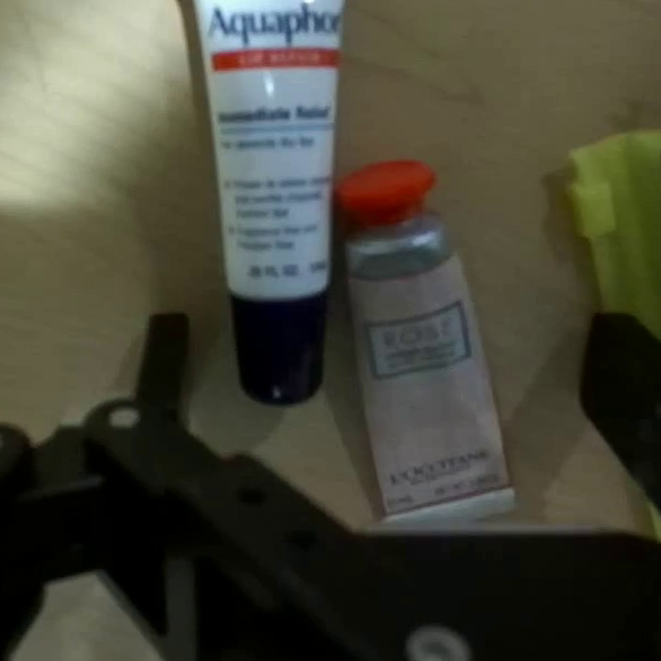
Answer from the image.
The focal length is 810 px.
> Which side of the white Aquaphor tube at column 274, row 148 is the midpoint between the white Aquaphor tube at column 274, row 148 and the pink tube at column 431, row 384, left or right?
right
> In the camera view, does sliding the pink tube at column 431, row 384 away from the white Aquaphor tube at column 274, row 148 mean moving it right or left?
right
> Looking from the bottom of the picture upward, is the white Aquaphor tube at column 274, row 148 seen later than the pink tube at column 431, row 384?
yes
